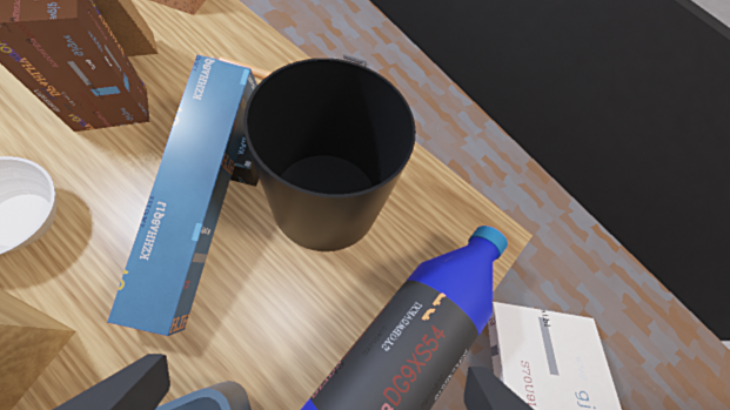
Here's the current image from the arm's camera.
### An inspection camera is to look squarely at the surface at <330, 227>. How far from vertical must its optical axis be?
About 88°.

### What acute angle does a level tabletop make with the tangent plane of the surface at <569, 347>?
About 11°.

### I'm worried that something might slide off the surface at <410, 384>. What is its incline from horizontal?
About 11°.

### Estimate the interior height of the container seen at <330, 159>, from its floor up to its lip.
About 11.2cm.

